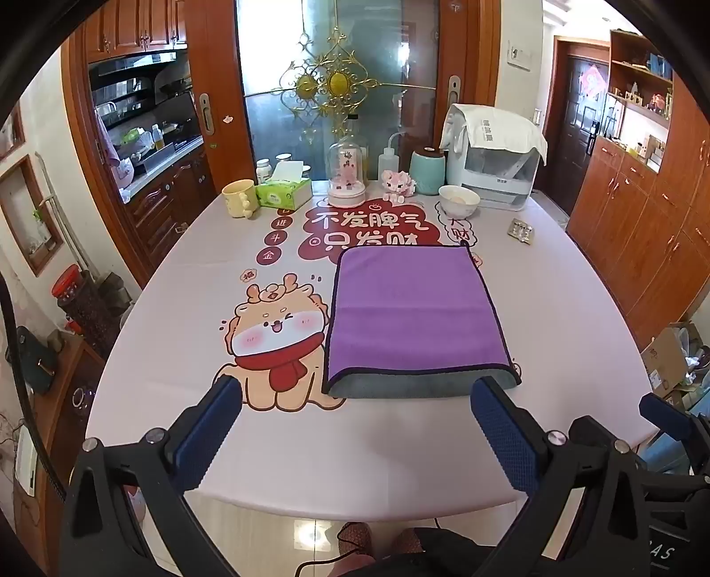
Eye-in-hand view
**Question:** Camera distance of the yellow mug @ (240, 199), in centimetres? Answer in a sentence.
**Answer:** Seen from the camera, the yellow mug @ (240, 199) lies at a depth of 63 cm.

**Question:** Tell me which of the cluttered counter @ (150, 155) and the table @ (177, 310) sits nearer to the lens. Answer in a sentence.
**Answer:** Comparing how far the cluttered counter @ (150, 155) and the table @ (177, 310) are from the camera, the nearer is the table.

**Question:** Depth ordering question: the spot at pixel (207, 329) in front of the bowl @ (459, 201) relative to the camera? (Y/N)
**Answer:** Y

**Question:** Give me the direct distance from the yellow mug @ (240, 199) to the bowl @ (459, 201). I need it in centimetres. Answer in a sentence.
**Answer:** The distance of the yellow mug @ (240, 199) from the bowl @ (459, 201) is about 58 cm.

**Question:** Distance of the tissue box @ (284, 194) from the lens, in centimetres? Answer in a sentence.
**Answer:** The tissue box @ (284, 194) appears at a camera distance of 67 cm.

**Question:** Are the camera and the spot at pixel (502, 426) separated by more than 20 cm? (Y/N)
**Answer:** N

